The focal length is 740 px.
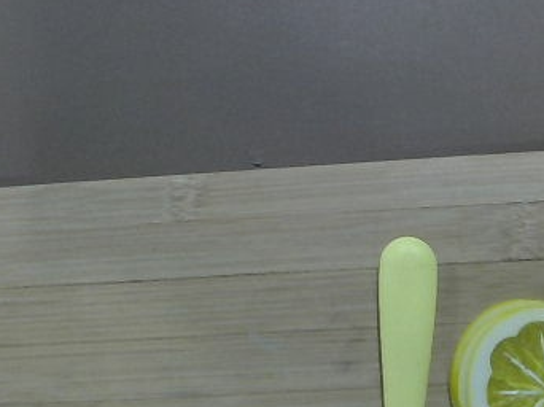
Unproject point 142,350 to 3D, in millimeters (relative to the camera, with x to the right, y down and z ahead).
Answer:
(-51, 57, 297)

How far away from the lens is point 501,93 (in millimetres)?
311

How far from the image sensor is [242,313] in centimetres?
29.5

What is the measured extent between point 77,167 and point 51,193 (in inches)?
0.81

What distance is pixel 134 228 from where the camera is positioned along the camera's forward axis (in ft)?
0.992

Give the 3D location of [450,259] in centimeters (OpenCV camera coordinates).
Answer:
(7.0, 2.2, 28.9)

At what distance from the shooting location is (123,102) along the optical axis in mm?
325

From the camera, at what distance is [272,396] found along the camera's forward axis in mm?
291

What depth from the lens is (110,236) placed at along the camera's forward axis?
303mm

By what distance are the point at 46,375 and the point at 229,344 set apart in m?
0.073

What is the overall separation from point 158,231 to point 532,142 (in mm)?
160

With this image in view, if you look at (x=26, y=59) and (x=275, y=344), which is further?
(x=26, y=59)

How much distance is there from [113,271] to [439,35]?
6.71 inches

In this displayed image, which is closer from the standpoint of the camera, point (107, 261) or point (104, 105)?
point (107, 261)

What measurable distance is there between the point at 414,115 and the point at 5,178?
0.591ft

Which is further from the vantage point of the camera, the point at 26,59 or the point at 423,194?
the point at 26,59

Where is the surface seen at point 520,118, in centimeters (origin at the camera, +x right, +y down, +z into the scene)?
(10.6, -3.6, 30.9)

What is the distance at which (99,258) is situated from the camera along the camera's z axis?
0.302 meters

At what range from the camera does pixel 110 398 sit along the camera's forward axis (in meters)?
0.296

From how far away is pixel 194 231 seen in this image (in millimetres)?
300

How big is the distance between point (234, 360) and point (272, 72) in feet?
0.401
